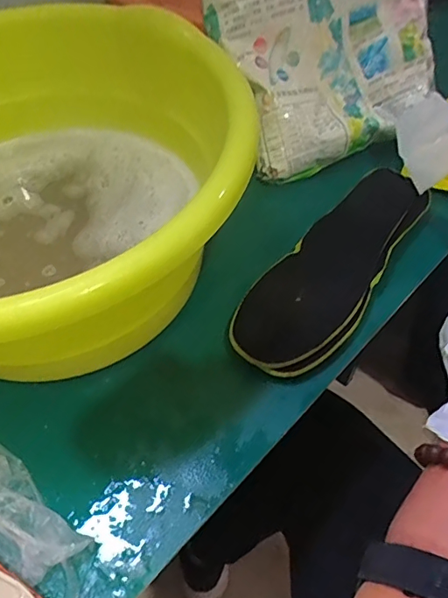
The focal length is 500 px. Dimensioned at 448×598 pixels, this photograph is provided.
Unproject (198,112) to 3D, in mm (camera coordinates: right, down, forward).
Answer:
(-25, -170, 481)

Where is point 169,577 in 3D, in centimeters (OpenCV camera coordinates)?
(-11.7, 59.6, 100.5)

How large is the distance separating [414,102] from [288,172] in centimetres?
15.2

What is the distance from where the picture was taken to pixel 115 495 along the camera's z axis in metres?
0.381

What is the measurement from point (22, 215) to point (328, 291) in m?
0.314

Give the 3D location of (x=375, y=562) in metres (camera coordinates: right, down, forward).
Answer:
(0.076, 0.133, 0.242)

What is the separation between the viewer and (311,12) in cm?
55.7

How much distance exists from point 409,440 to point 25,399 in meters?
1.023

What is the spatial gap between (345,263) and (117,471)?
28.7 cm

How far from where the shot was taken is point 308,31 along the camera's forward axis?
0.559m

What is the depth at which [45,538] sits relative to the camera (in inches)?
13.76

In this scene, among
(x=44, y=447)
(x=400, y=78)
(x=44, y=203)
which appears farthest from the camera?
(x=400, y=78)

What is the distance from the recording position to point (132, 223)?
0.487 meters

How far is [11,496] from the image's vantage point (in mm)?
374

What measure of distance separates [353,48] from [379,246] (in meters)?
0.227

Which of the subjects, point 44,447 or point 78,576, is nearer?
point 78,576

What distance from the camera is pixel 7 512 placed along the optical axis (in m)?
0.366

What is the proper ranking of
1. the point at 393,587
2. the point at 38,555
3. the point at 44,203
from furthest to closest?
the point at 44,203 > the point at 38,555 > the point at 393,587

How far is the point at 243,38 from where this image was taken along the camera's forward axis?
56.0 centimetres

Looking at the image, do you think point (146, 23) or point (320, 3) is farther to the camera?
point (320, 3)

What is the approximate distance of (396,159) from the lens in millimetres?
548

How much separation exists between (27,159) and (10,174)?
0.087 ft

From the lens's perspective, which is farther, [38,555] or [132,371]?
[132,371]
